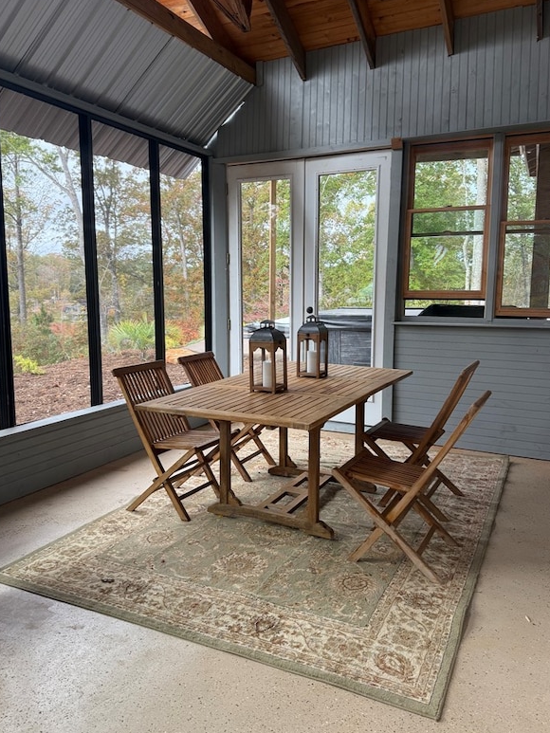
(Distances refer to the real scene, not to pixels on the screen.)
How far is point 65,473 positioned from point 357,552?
2385 millimetres

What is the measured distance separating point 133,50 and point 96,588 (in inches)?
151

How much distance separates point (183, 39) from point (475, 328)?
348 centimetres

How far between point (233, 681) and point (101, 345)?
311cm

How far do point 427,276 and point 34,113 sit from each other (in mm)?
3461

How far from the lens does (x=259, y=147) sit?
534cm

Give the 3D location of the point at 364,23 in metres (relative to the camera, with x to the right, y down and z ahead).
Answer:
(0.77, -2.95, 4.40)

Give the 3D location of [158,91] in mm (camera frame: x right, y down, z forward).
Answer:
(-1017, -2410, 4524)

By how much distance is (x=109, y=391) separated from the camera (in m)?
4.55

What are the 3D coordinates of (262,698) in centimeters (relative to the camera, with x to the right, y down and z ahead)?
(-4, 115, 183)

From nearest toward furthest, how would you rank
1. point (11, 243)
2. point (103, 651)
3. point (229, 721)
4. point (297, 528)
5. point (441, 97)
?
point (229, 721) < point (103, 651) < point (297, 528) < point (11, 243) < point (441, 97)

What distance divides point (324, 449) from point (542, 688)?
2837mm

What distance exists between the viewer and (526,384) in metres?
4.48

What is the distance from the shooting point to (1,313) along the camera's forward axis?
3.52 metres

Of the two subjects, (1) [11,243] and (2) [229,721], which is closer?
(2) [229,721]

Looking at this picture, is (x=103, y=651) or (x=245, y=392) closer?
(x=103, y=651)

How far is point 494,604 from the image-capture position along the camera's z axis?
237 cm

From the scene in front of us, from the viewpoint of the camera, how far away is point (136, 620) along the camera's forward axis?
224 centimetres

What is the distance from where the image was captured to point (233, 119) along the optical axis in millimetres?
5451

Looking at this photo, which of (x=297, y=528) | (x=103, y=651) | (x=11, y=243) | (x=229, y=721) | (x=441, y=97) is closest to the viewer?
(x=229, y=721)

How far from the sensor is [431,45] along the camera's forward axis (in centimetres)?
446

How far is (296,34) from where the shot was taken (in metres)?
4.81
